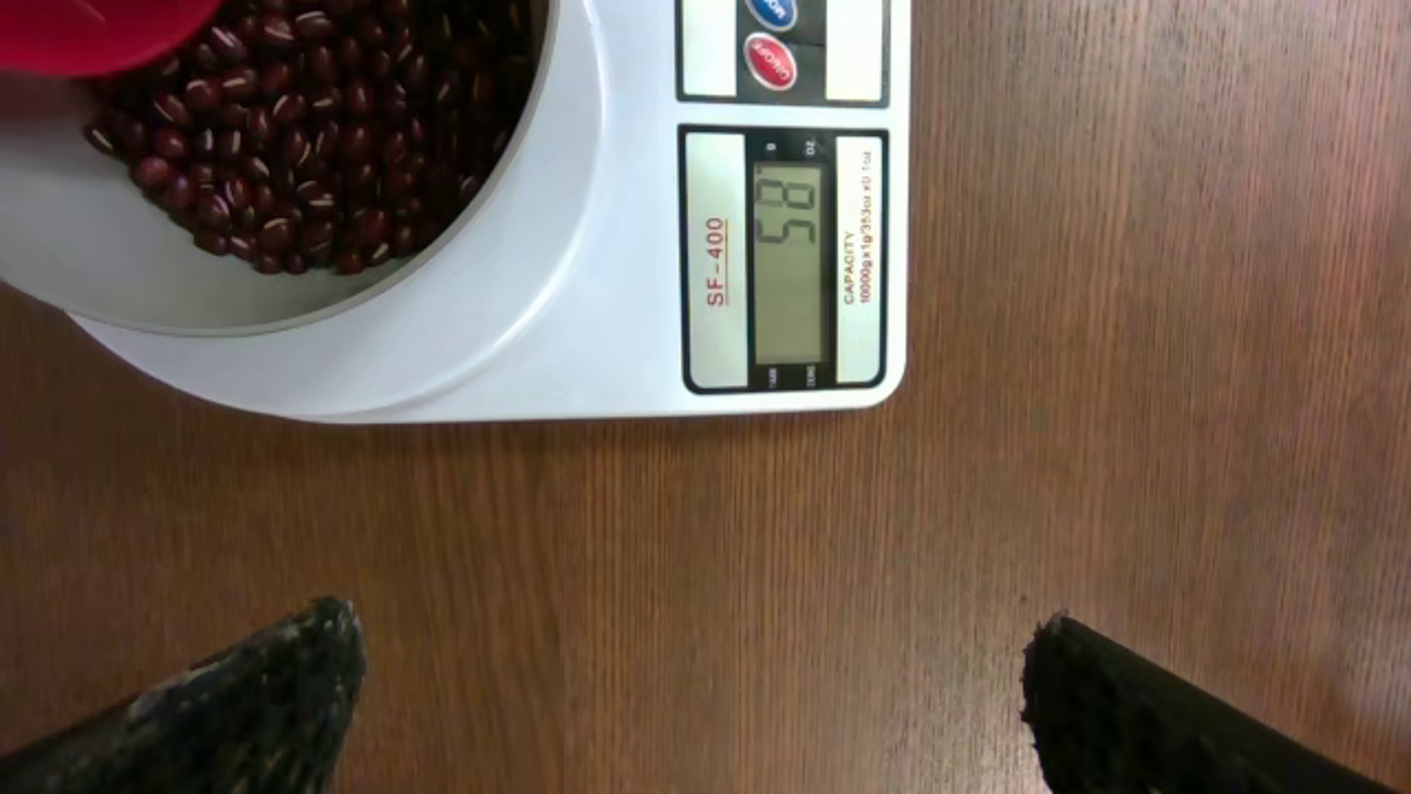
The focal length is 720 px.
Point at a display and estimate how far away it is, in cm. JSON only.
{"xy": [790, 320], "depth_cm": 19.1}
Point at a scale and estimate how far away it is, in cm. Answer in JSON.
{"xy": [664, 279], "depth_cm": 18.4}
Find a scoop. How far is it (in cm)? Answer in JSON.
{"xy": [67, 36], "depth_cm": 12.4}
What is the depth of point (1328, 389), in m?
0.22
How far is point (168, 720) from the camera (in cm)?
6.2
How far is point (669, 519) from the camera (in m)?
0.22
